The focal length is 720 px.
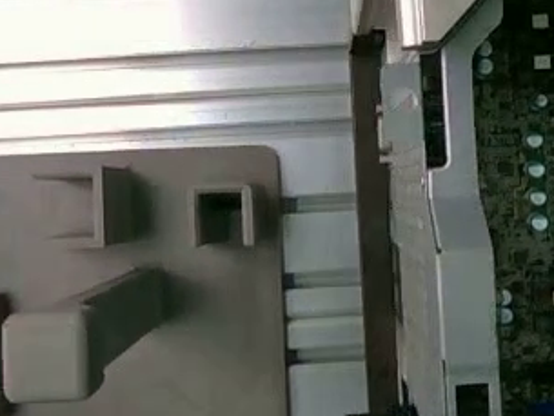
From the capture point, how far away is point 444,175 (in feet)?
0.736

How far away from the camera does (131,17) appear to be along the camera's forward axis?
38.6 centimetres

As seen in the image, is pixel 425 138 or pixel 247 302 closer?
pixel 425 138

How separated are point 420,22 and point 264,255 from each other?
0.191 meters

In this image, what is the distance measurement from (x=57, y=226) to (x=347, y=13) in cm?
18.8

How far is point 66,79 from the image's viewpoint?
39.0cm

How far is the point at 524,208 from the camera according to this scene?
0.355 m

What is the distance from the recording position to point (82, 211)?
0.384m

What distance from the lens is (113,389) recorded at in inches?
15.20

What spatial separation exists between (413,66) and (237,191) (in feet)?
0.445

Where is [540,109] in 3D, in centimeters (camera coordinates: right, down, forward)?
(13.3, -4.9, 35.1)

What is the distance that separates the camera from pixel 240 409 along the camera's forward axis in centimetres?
38.3

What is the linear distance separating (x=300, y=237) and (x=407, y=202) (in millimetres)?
115

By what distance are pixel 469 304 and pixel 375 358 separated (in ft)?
0.539

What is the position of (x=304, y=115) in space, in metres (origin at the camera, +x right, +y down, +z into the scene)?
(0.015, -0.049, 0.382)

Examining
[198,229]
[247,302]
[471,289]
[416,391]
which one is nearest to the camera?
[471,289]

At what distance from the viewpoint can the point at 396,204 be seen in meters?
0.318

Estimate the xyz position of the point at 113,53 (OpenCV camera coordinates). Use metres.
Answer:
(-0.086, -0.082, 0.387)

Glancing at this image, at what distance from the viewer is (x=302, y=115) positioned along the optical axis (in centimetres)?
38.2

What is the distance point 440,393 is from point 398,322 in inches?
5.12

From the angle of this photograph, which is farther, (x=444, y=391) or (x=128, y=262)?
(x=128, y=262)

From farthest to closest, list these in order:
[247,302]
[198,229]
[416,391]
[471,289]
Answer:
1. [247,302]
2. [198,229]
3. [416,391]
4. [471,289]

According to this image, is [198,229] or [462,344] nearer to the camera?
[462,344]
